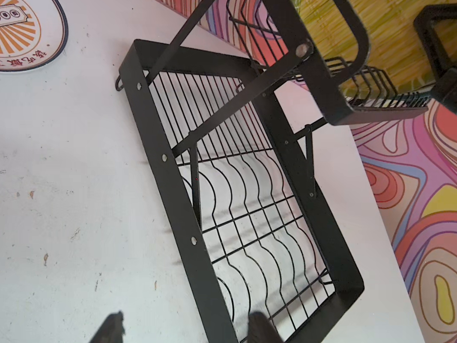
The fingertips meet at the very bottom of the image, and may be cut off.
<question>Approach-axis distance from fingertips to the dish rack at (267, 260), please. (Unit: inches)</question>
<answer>10.6 inches</answer>
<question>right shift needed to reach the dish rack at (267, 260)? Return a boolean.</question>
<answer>true</answer>
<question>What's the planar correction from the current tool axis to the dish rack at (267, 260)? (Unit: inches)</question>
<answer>right 5.0 inches and down 9.0 inches</answer>
